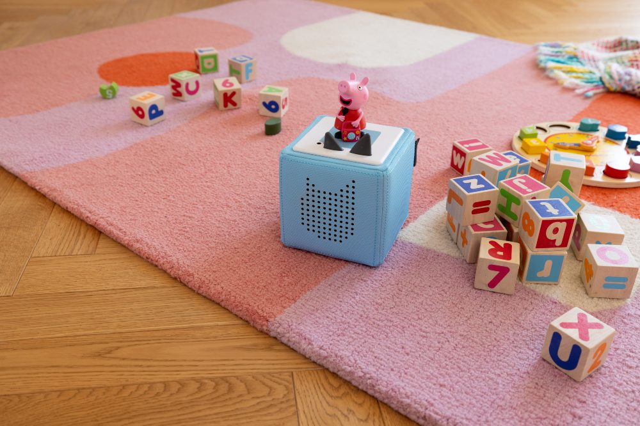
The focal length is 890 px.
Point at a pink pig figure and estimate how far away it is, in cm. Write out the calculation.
Location: (351, 108)
Edges: (348, 141), (354, 73)
Size in the image = √((354 − 348)² + (141 − 73)²) = 68 px
Physical size ≈ 6.8 cm
Depth = focal length × physical size / size in the image = 890 × 6.8 / 68 = 89.0 cm
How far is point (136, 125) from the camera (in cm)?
119.8
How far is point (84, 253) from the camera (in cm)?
91.6
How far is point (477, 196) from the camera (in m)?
0.873
